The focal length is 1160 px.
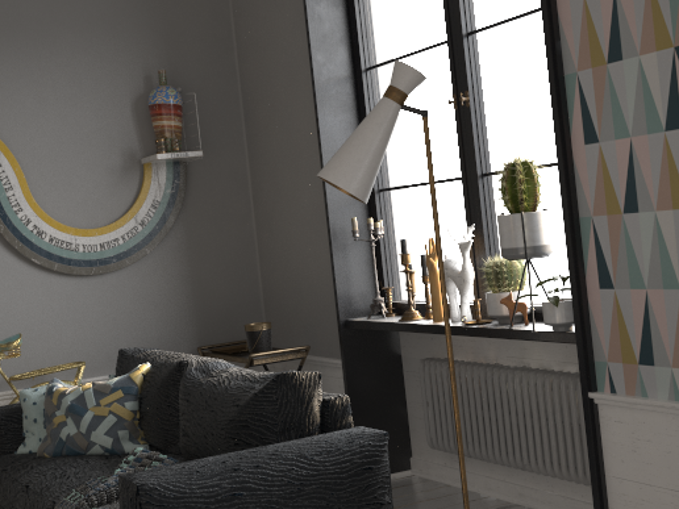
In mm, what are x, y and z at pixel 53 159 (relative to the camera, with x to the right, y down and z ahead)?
(-1479, -490, 5951)

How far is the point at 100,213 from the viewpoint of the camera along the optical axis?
6059mm

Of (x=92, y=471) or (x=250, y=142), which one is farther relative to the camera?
(x=250, y=142)

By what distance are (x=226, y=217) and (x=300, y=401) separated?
105 inches

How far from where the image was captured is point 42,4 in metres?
5.94

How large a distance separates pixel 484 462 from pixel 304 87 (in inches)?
78.7

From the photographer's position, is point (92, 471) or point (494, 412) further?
point (494, 412)

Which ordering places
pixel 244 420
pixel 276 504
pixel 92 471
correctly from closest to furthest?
pixel 276 504, pixel 244 420, pixel 92 471

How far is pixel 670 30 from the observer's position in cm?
354

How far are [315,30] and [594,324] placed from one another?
2267 millimetres

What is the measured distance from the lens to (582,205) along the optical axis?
399cm

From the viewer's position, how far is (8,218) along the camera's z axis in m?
5.80

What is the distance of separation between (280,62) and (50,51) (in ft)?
3.93

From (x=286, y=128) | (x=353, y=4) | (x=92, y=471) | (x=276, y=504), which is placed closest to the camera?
(x=276, y=504)

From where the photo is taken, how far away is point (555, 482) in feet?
15.6

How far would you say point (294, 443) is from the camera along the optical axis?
3652 millimetres

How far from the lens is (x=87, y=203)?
6028 mm

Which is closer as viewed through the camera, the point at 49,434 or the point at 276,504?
the point at 276,504

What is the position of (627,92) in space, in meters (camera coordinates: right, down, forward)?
(0.91, -0.52, 3.73)

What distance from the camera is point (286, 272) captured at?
6.16m

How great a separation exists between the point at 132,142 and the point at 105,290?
796mm

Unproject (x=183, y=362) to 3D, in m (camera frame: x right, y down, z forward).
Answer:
(-0.62, 0.43, 4.62)

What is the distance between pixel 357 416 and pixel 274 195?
4.28ft
